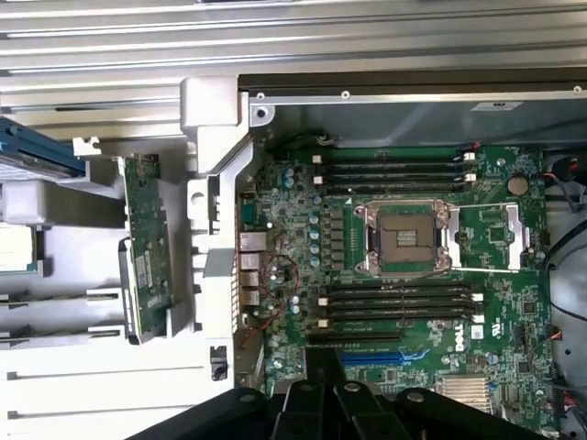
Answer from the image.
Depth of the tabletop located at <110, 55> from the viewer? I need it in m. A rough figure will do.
Roughly 0.39 meters from the viewpoint.
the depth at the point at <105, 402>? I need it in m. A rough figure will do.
About 0.37 meters.
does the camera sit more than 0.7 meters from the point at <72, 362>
no
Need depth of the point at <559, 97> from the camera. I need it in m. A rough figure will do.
It's 0.21 meters away.
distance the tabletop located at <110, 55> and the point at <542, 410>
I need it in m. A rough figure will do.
Best guess: 0.58 meters.
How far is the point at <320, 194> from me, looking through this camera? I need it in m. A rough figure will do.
Roughly 0.36 meters from the viewpoint.
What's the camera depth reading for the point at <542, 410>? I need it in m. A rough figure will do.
Somewhere near 0.35 meters.
